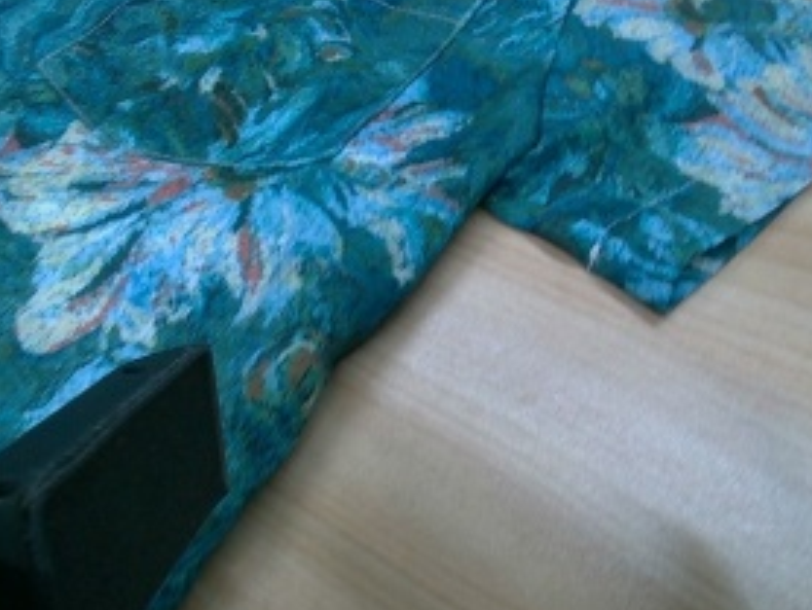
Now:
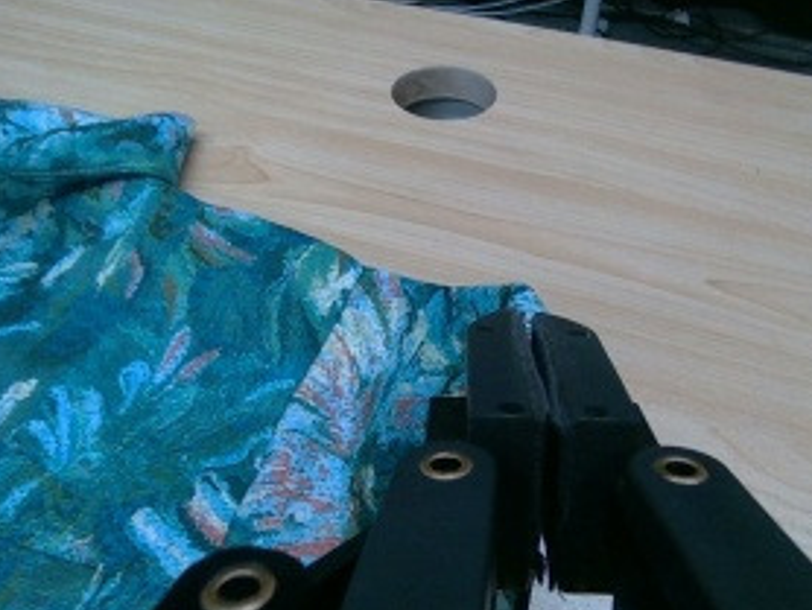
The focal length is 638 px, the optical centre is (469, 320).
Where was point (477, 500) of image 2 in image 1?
on the gripper
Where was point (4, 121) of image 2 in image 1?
out of view
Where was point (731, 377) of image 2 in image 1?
out of view
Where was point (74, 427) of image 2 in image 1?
out of view
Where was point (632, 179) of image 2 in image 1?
out of view
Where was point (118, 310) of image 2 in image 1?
out of view
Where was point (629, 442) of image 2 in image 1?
on the gripper
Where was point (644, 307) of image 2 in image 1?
out of view
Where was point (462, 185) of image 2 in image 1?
out of view
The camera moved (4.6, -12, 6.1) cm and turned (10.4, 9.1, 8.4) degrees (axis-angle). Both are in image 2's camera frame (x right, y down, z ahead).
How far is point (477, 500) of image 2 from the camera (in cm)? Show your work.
In image 1: it moves with the camera, so can't triangulate
Depth ~ 6.5 cm
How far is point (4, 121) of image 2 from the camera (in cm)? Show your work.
In image 1: out of view, so can't triangulate
Depth ~ 26.3 cm
